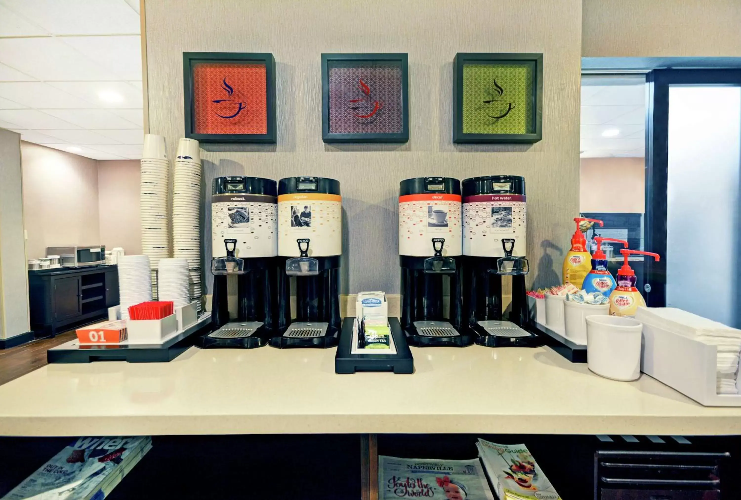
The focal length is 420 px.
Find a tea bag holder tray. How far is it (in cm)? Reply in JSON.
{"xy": [373, 354], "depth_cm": 124.6}
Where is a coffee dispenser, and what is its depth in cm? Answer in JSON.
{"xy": [244, 261], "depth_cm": 149.3}
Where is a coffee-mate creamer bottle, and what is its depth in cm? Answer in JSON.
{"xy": [627, 288], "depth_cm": 138.1}
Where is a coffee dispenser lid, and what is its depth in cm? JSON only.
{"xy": [493, 185], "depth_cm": 150.0}
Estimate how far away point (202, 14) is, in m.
1.73
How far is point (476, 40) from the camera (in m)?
1.76
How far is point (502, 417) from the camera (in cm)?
102.1
